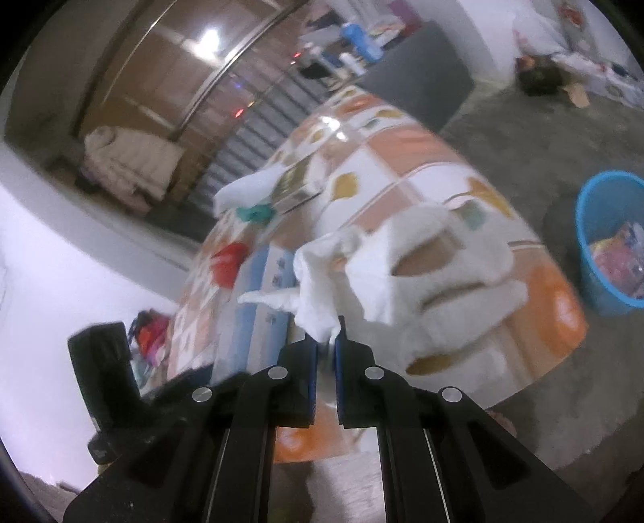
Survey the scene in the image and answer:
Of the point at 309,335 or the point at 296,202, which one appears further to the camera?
the point at 296,202

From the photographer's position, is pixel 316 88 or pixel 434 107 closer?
pixel 434 107

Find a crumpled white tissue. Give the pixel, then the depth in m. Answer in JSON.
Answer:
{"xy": [317, 281], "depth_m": 0.126}

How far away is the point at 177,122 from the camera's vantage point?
68.06 inches

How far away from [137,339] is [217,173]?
171.4 cm

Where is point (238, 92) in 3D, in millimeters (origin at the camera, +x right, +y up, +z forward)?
(-795, 1496, 1661)

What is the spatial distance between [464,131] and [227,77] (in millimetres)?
1934

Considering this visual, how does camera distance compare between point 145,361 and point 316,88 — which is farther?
point 316,88

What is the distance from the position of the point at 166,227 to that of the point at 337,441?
1.942m

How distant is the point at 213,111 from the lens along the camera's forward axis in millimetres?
1716

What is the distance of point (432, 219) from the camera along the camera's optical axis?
13.5cm

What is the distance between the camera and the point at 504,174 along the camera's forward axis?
56.9cm

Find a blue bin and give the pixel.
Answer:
(604, 250)

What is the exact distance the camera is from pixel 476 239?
11.6 centimetres

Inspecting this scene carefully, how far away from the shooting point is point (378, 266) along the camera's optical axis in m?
0.137

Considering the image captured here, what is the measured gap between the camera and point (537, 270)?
0.311 ft

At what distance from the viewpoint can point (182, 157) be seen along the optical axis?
165.0 centimetres

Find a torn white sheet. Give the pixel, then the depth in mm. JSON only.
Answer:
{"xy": [434, 265], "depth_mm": 124}

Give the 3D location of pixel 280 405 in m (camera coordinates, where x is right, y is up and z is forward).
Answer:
(-0.016, -0.045, 0.069)

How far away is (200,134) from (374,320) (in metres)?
2.404
